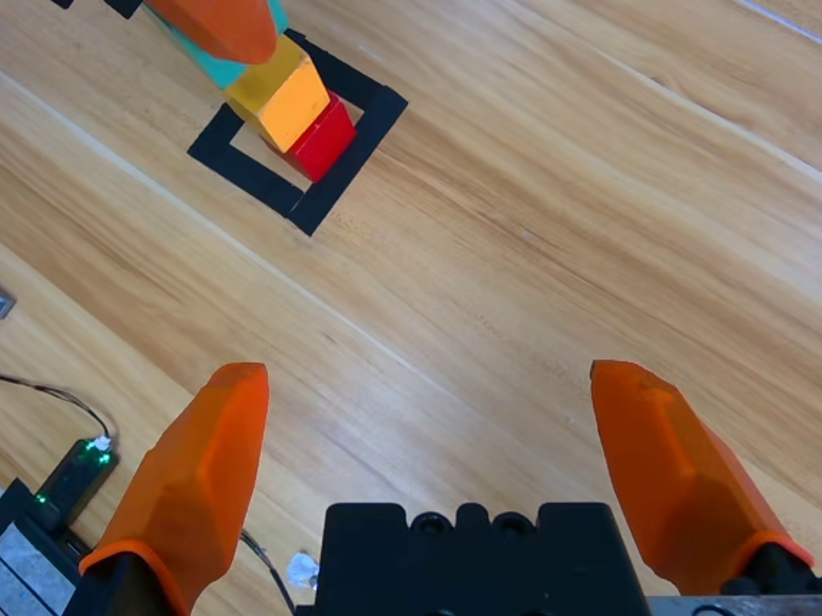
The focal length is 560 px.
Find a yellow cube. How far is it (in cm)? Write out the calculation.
Pixel: (279, 95)
Endpoints: (252, 124), (312, 64)
Size in pixels = √((312 - 252)² + (124 - 64)²) = 85 px
Actual size ≈ 4.1 cm
Distance from the camera = focal length × actual size / size in pixels = 560 × 4.1 / 85 = 27.0 cm
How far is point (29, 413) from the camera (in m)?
0.350
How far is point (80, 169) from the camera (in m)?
0.364
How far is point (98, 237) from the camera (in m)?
0.357
